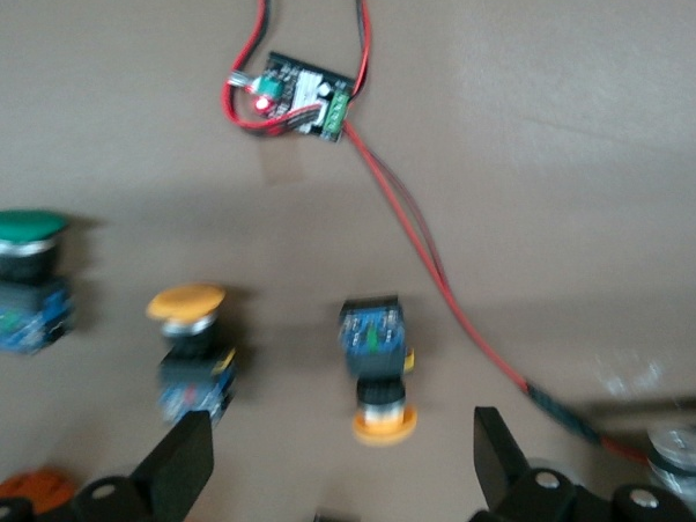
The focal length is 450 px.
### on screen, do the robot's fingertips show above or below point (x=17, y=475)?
Above.

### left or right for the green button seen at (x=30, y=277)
Left.

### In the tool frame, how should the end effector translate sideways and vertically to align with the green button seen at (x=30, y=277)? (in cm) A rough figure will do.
18 centimetres left / 4 centimetres up.

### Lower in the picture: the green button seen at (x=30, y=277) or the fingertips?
The fingertips.

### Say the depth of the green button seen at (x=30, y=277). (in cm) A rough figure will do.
Approximately 25 centimetres.

